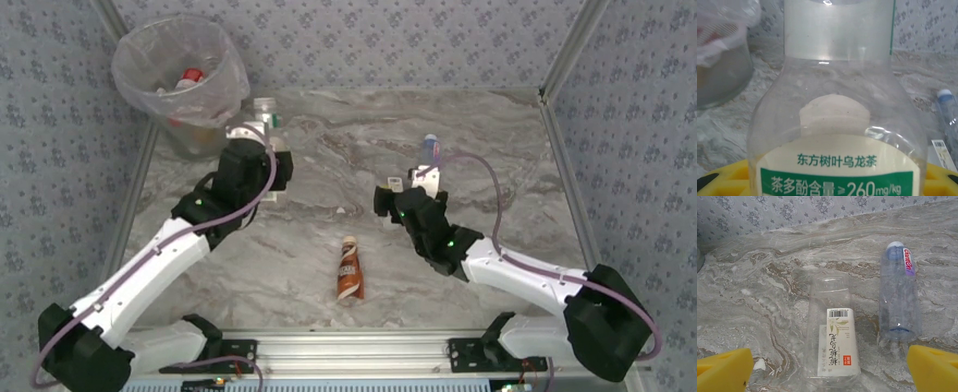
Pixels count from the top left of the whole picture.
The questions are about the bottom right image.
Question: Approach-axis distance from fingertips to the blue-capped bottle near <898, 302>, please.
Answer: Roughly 12.0 centimetres ahead of the tips.

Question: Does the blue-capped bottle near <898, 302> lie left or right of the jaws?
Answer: Right, that's it.

